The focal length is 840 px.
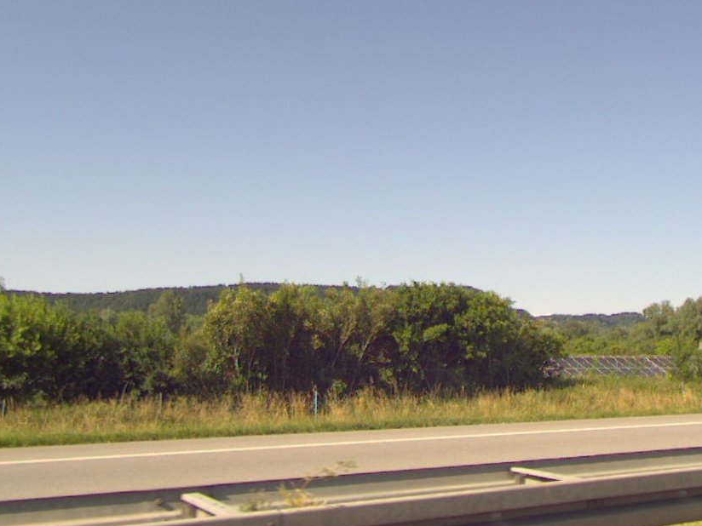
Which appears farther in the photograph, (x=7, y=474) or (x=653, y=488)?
(x=7, y=474)

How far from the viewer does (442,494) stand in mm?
3750

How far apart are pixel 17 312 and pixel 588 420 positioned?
16562 mm

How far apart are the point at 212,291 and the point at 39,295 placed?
5.19 metres

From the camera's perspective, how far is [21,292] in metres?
26.0

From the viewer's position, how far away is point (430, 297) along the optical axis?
29440mm

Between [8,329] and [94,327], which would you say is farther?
[94,327]

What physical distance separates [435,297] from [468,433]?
51.4 ft

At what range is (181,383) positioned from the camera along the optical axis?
88.3ft

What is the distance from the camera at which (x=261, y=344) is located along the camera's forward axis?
27.4m

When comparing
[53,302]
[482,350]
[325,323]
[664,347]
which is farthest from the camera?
[664,347]

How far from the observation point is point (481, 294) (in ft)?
99.2

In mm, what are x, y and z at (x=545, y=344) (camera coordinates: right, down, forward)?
(7686, 3107, 32675)

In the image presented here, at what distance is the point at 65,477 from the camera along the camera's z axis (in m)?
9.12

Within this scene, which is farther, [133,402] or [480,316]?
[480,316]

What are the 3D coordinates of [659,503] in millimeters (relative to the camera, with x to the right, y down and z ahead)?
(1697, 1269, 4459)

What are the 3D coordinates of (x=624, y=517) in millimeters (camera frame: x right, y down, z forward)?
(1479, 1325, 4399)

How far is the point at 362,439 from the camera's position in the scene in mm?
13188

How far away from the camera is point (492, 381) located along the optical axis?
106 feet

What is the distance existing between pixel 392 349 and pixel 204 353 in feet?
23.0

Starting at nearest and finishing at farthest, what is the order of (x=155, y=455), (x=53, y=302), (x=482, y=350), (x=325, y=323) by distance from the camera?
(x=155, y=455) < (x=53, y=302) < (x=325, y=323) < (x=482, y=350)

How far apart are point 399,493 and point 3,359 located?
73.4 ft

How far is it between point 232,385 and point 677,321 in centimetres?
2065
